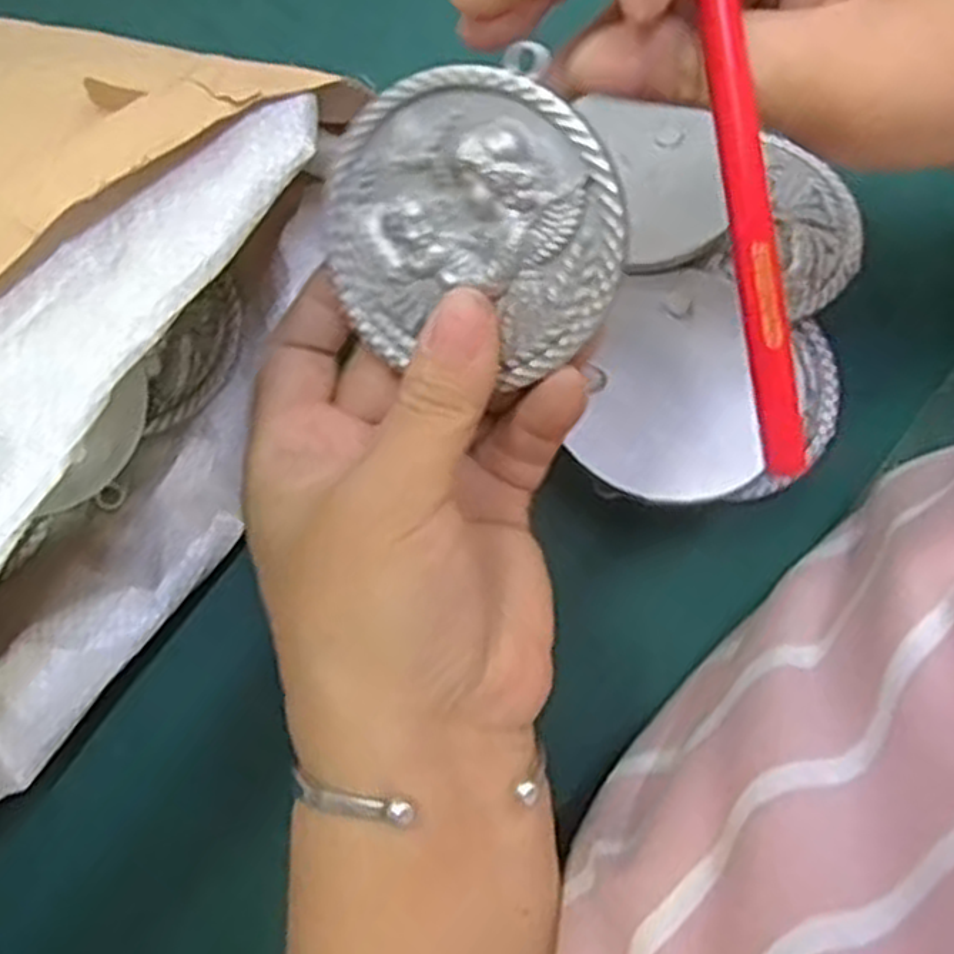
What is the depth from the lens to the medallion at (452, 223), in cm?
23.2
